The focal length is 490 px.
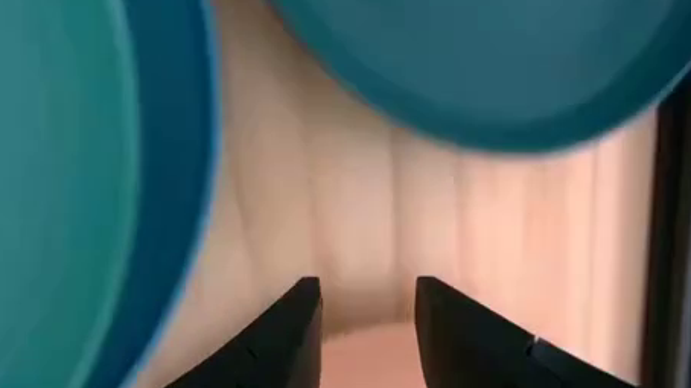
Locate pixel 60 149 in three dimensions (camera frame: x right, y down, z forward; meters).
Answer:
(-0.075, -0.012, 0.127)

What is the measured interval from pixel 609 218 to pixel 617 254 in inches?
0.78

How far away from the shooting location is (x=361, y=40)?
146 millimetres

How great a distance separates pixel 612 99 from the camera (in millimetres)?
177

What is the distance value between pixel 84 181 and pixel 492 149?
0.383 feet

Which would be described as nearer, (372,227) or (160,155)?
(160,155)

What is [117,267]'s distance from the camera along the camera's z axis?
0.439 feet

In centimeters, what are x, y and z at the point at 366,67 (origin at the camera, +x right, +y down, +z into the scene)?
(0.6, -3.6, 14.4)

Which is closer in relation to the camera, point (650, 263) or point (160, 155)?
point (160, 155)

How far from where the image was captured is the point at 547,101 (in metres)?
0.174

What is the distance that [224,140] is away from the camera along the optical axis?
0.151 m

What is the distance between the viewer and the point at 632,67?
0.601ft

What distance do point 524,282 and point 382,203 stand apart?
80mm

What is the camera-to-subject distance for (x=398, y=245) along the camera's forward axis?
18.4cm

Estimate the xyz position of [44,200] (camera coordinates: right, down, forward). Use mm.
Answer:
(-80, 2, 128)

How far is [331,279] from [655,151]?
16.7cm

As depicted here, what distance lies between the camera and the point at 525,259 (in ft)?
0.695

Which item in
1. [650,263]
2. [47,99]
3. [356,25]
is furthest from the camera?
[650,263]

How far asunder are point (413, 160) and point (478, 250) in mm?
49

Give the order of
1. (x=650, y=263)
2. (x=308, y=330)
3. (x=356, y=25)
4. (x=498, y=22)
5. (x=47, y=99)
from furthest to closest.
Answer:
(x=650, y=263), (x=498, y=22), (x=356, y=25), (x=47, y=99), (x=308, y=330)

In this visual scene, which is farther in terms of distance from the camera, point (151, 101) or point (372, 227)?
point (372, 227)

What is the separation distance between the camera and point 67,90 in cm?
12.5

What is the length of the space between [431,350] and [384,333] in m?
0.097
